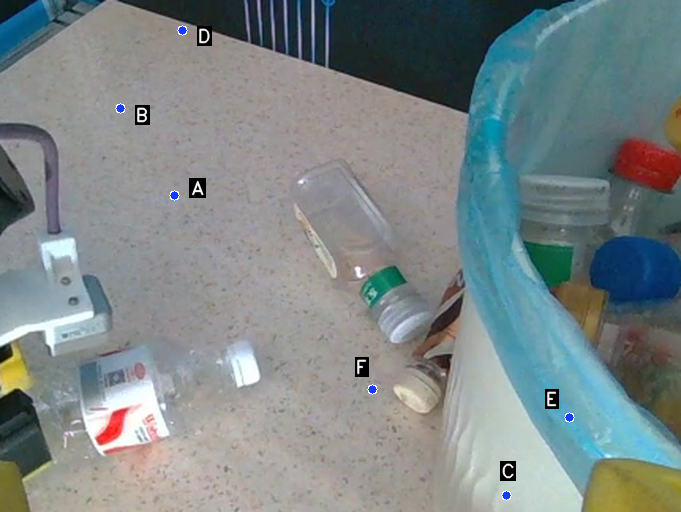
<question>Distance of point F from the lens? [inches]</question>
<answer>18.6 inches</answer>
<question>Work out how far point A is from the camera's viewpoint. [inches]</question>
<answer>23.5 inches</answer>
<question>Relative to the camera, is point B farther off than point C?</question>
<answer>Yes</answer>
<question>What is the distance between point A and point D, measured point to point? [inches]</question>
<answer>11.5 inches</answer>
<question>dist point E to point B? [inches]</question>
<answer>25.2 inches</answer>
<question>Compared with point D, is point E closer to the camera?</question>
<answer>Yes</answer>
